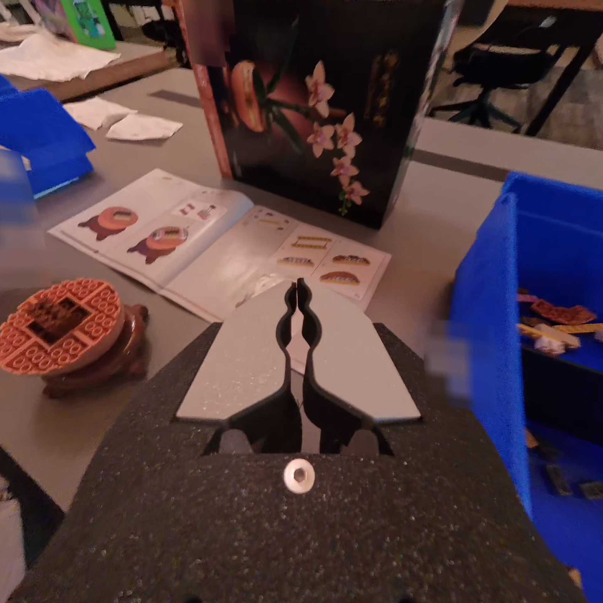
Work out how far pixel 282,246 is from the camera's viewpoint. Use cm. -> I'd say 30.7 centimeters.
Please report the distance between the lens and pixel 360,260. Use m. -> That's 0.294 meters.
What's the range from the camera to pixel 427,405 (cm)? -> Roughly 6.7 centimeters.
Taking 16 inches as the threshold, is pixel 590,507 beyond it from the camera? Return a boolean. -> False
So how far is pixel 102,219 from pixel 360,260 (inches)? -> Somewhere around 13.4 inches.
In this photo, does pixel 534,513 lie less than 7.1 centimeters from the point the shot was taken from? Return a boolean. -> False
